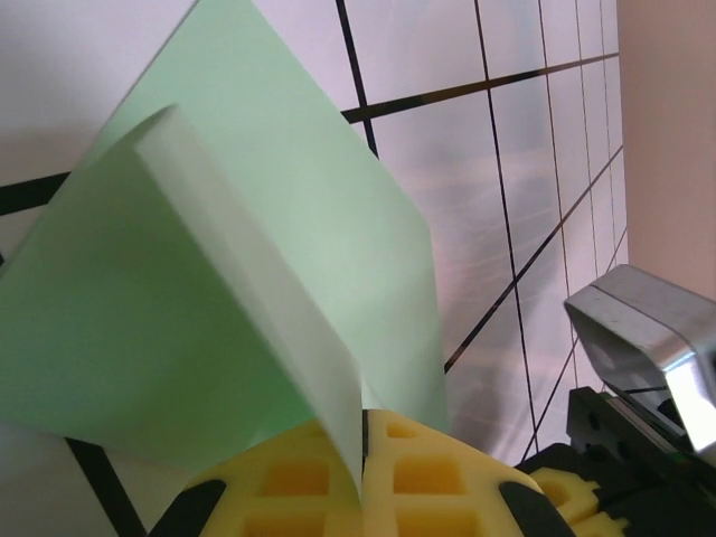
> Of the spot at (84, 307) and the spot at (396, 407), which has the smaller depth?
The spot at (84, 307) is nearer.
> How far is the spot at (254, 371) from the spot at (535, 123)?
Just about 23.6 cm.
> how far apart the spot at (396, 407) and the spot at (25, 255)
Approximately 11.4 cm.
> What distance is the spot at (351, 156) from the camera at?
I'd estimate 12.8 cm.
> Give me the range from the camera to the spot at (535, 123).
The camera is 26.0 cm from the spot at (535, 123).
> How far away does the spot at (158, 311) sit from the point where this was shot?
The camera is 8.1 cm from the spot at (158, 311).
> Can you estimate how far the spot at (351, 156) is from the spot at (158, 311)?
That's roughly 7.2 cm.
